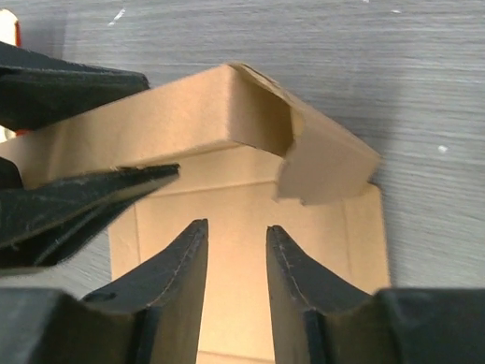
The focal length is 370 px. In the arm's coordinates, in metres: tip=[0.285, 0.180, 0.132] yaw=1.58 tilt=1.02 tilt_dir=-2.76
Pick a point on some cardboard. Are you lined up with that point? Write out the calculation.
Cardboard: at (264, 162)
Spot straight below the gripper: (324, 219)
Gap right in the picture ≈ -0.045 m
Gap up in the picture ≈ 0.041 m
Picture right, in the arm's axes = (cos(yaw), sin(yaw)) = (cos(1.58), sin(1.58)) = (-0.009, 1.000)
Picture up, in the arm's axes = (-sin(yaw), cos(yaw)) = (-1.000, -0.009)
Move = gap right × picture right + gap up × picture up = -0.045 × (-0.009, 1.000) + 0.041 × (-1.000, -0.009) = (-0.041, -0.045) m
Target = tip + move = (0.285, 0.180) + (-0.041, -0.045) = (0.244, 0.135) m
Distance to move = √((-0.041)² + (-0.045)²) = 0.061 m
Lined up (within 0.02 m)? 0.061 ≥ 0.02, so no
